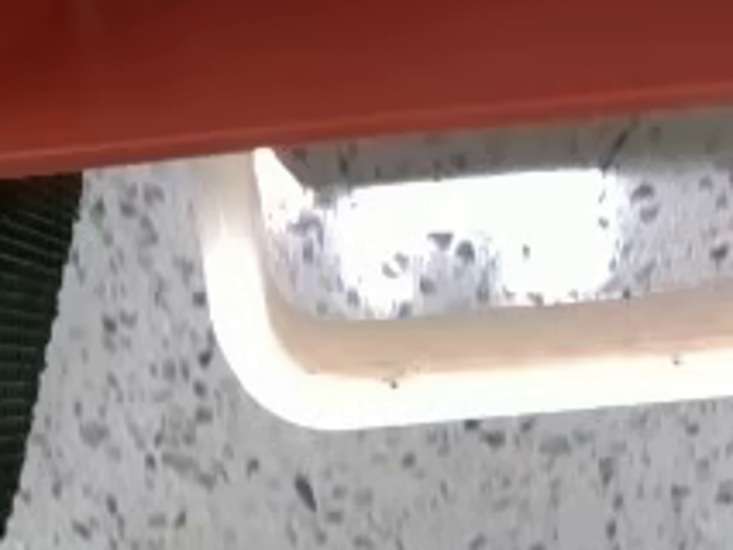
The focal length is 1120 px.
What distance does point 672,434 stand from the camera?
20.2 cm

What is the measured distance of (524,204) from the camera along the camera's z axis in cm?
17.9

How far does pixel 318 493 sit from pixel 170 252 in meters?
0.054

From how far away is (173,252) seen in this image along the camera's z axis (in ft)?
0.595

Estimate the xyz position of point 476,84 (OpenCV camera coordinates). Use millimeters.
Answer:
(10, -17, 98)

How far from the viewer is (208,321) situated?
0.616 ft

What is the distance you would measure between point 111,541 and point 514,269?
0.089 meters

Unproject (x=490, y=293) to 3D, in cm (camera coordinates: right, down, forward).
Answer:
(2.1, 0.3, 18.7)

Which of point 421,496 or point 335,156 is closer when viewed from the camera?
point 335,156

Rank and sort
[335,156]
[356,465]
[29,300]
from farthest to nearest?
[356,465] > [335,156] > [29,300]

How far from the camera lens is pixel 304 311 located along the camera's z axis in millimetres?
185

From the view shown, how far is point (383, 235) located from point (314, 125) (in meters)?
0.087

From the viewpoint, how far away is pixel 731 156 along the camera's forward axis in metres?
0.176

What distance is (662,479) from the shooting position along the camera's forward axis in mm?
207

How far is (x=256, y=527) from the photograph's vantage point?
209 millimetres

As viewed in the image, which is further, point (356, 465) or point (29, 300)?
point (356, 465)

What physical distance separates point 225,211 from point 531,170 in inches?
1.95

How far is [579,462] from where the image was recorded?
20.4cm

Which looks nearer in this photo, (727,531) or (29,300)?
(29,300)

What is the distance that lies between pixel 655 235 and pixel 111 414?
0.318 ft

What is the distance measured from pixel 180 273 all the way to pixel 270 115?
90 mm

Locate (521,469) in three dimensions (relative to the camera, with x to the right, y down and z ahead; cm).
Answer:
(2.8, 3.4, 20.4)

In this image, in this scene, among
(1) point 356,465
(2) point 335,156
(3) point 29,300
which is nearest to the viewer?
(3) point 29,300
